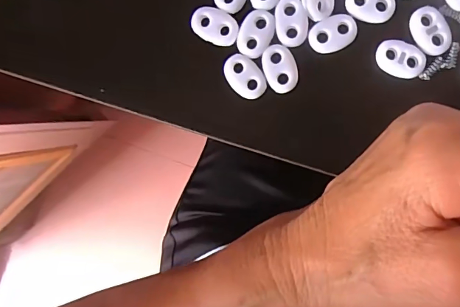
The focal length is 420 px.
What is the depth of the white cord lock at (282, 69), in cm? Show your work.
Opposite edges: (279, 44), (279, 94)
True size ~ 2.3 cm
Size in pixels = 94 - 44 = 50 px
Depth = focal length * true size / size in pixels = 420 * 2.3 / 50 = 19.3 cm
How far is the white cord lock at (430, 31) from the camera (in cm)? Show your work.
Opposite edges: (418, 9), (443, 54)
True size ~ 2.3 cm
Size in pixels = sqrt((443 - 418)**2 + (54 - 9)**2) = 51 px
Depth = focal length * true size / size in pixels = 420 * 2.3 / 51 = 18.9 cm
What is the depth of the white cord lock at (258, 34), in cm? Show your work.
Opposite edges: (267, 11), (247, 56)
True size ~ 2.3 cm
Size in pixels = sqrt((267 - 247)**2 + (56 - 11)**2) = 49 px
Depth = focal length * true size / size in pixels = 420 * 2.3 / 49 = 19.7 cm
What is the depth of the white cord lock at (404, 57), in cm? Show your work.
Opposite edges: (375, 58), (426, 58)
True size ~ 2.4 cm
Size in pixels = 426 - 375 = 51 px
Depth = focal length * true size / size in pixels = 420 * 2.4 / 51 = 19.8 cm
